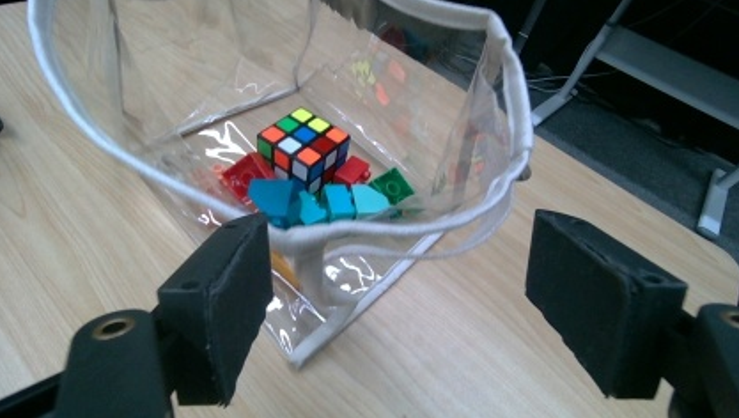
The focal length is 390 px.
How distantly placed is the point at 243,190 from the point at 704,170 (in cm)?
216.2

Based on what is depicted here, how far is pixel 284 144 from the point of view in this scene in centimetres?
30.6

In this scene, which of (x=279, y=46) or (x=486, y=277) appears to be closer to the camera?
(x=486, y=277)

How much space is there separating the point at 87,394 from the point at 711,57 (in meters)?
2.212

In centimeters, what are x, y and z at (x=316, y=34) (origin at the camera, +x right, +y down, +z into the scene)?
(-5.3, -17.5, 38.3)

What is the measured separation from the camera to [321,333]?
0.847 feet

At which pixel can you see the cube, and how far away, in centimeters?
(303, 147), 30.8 centimeters

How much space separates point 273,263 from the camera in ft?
0.966

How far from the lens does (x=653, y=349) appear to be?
0.220 ft

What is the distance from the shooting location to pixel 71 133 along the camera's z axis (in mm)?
345

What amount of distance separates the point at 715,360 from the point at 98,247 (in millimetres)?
337

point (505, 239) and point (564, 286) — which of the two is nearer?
point (564, 286)

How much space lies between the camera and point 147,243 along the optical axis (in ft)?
0.958

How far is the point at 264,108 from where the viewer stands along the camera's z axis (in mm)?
417

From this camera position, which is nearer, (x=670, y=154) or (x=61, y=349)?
(x=61, y=349)

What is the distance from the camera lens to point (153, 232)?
0.299 m

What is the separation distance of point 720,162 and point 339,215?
2.258 metres

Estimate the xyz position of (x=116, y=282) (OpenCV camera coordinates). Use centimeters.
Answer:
(-17.8, 5.2, 26.8)
